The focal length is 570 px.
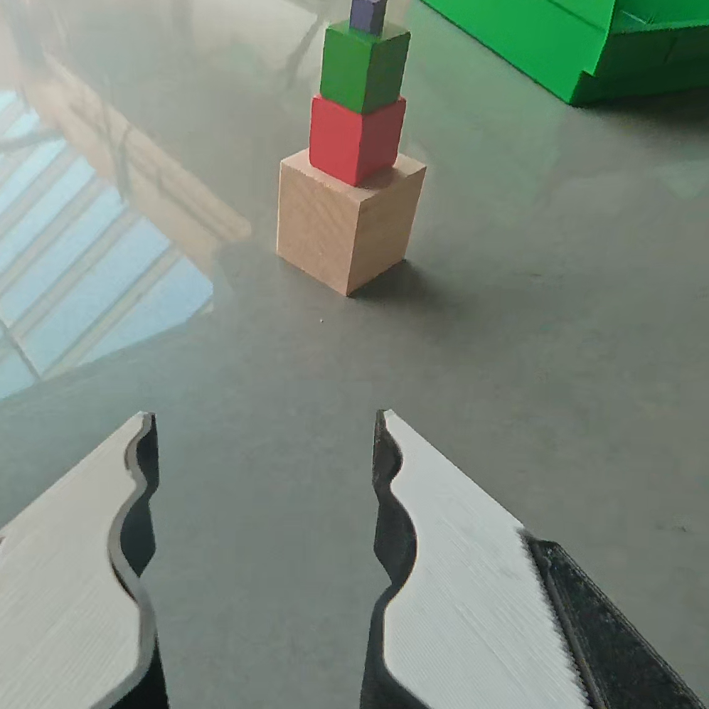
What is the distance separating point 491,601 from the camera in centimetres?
8.0

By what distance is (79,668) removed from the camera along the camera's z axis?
61 millimetres

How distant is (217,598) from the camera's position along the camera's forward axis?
178 millimetres

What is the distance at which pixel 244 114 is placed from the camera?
0.455 m

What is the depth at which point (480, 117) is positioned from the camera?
491 mm

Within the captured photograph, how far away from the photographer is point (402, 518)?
9.9 cm

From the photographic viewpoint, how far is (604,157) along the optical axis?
463 millimetres

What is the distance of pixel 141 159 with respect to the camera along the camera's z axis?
1.286 ft
